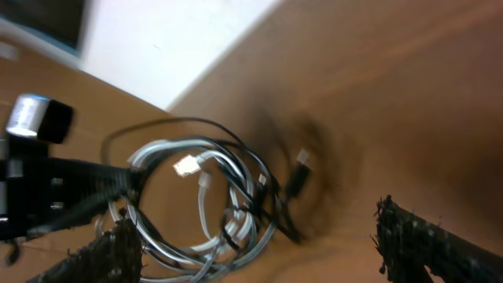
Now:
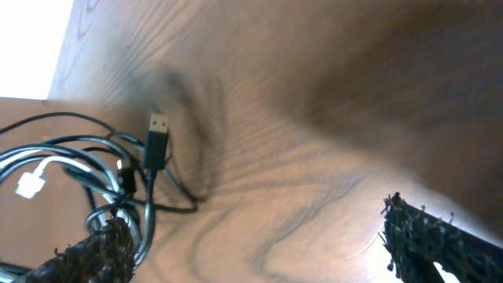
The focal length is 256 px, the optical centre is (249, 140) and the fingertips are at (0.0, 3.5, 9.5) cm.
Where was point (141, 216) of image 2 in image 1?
[263, 226]
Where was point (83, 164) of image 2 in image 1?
[235, 167]
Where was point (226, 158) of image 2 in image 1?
[347, 209]
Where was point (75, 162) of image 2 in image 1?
[230, 162]
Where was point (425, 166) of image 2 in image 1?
out of view
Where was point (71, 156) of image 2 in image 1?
[228, 157]
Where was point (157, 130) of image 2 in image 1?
[304, 163]
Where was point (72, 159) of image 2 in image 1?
[229, 159]
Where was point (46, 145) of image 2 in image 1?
[218, 141]
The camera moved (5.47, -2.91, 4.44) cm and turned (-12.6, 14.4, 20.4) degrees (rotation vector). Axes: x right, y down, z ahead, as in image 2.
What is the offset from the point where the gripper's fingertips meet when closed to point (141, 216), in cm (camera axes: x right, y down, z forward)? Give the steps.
In image 1: (263, 226)
Lens distortion: small
With the camera's turn undone = (263, 226) rotated by (12.6, -14.4, -20.4) degrees = (218, 169)
Disparity in x = 218 - 141 = 77 px
Pixels from centre = 218 - 249 = -31 px
Depth = (focal length * move right - pixels from centre * move ahead) / disparity = (256 * 5.47 - (-31) * 4.44) / 77 = (1400.32 - (-137.64)) / 77 = 1537.96 / 77 = 20.0 cm
Right of the camera = (x - centre x) * depth / focal length = (141 - 249) * 20.0 / 256 = -8.4 cm
Down from the camera = (y - centre y) * depth / focal length = (216 - 140) * 20.0 / 256 = 5.9 cm
Offset = (right, down, depth) - fingertips = (-8.4, 5.9, 20.0) - (0.0, 3.5, 9.5) = (-8.4, 2.4, 10.5) cm
Between the fingers? no
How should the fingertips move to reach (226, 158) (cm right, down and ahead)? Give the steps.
In image 1: (347, 209)
Lens distortion: small
With the camera's turn undone = (347, 209) rotated by (12.6, -14.4, -20.4) degrees = (285, 125)
Disparity in x = 285 - 226 = 59 px
Pixels from centre = 285 - 249 = 36 px
Depth = (focal length * move right - pixels from centre * move ahead) / disparity = (256 * 5.47 - 36 * 4.44) / 59 = (1400.32 - 159.84) / 59 = 1240.48 / 59 = 21.0 cm
Right of the camera = (x - centre x) * depth / focal length = (226 - 249) * 21.0 / 256 = -1.9 cm
Down from the camera = (y - centre y) * depth / focal length = (158 - 140) * 21.0 / 256 = 1.5 cm
Offset = (right, down, depth) - fingertips = (-1.9, 1.5, 21.0) - (0.0, 3.5, 9.5) = (-1.9, -2.0, 11.5) cm
Between the fingers? no
